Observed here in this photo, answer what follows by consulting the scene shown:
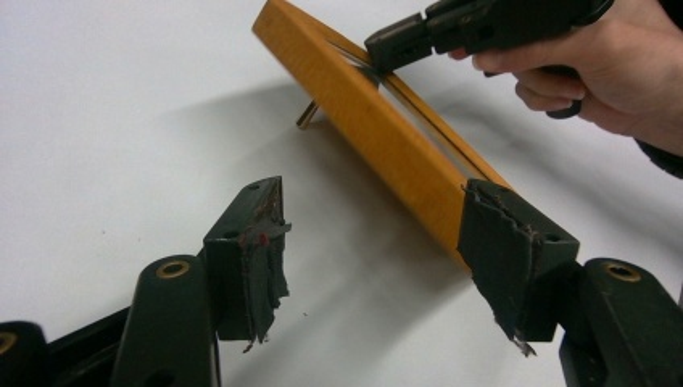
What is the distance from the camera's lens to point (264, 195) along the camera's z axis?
0.091 meters

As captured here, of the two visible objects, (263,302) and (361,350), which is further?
(361,350)

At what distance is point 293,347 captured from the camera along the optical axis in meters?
0.155

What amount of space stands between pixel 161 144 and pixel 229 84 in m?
0.071

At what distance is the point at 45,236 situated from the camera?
155 millimetres

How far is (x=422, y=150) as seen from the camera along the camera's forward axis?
14.9 centimetres

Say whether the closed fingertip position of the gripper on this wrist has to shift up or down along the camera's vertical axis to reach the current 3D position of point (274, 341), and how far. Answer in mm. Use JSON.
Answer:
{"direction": "down", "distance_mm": 58}

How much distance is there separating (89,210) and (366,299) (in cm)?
14.2

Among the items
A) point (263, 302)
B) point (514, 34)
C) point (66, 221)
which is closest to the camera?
point (263, 302)

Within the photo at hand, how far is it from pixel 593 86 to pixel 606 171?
141 mm

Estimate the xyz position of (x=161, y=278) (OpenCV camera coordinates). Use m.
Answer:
(-0.034, 0.016, 0.066)

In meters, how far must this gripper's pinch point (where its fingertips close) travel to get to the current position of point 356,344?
0.081

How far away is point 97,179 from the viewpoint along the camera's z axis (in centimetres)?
17.8

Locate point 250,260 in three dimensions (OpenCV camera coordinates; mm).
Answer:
(-19, 14, 75)

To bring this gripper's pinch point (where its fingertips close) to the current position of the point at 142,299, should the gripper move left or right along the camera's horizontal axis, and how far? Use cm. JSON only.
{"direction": "left", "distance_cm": 4.5}

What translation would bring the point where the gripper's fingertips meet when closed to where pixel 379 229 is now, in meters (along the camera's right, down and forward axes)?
(0.013, 0.014, 0.092)

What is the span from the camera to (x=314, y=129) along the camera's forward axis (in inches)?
9.56

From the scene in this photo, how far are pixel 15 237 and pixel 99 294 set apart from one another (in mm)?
46

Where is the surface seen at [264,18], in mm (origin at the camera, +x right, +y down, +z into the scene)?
(-42, -96, 190)

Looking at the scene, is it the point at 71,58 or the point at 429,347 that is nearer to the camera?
the point at 429,347

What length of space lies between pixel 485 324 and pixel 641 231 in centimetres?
18.5

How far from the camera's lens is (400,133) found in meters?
0.154

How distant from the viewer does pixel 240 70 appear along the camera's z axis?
0.852ft

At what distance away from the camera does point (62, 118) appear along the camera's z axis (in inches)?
7.61

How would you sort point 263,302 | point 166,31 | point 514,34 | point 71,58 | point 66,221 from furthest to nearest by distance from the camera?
1. point 166,31
2. point 71,58
3. point 514,34
4. point 66,221
5. point 263,302

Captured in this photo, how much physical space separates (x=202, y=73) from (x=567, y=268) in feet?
0.814

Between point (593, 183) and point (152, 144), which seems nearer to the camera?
point (152, 144)
